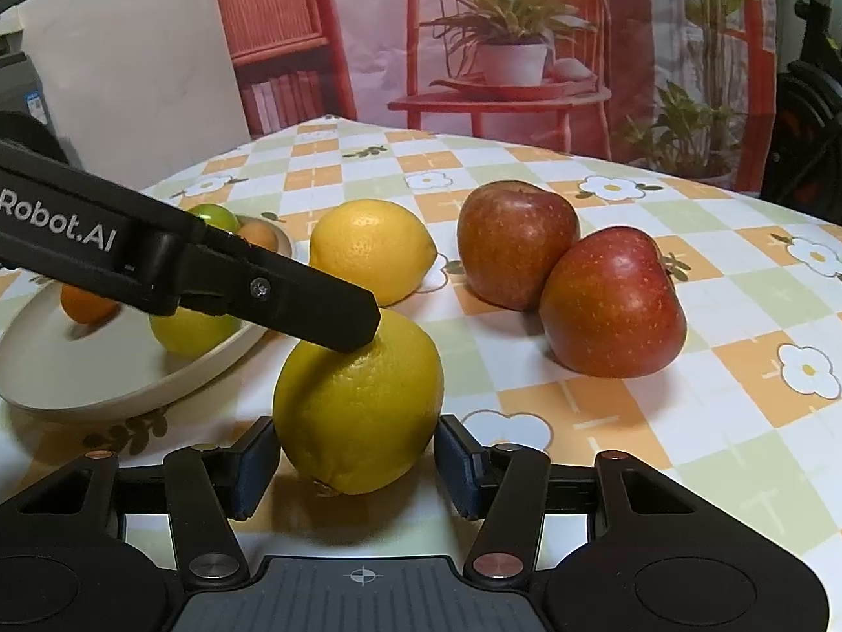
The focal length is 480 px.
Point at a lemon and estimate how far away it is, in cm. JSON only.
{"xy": [355, 418], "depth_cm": 11.7}
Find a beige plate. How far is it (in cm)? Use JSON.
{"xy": [61, 371], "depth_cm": 24.2}
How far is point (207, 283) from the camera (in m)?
0.097
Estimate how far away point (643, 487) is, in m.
0.074
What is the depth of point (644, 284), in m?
0.151
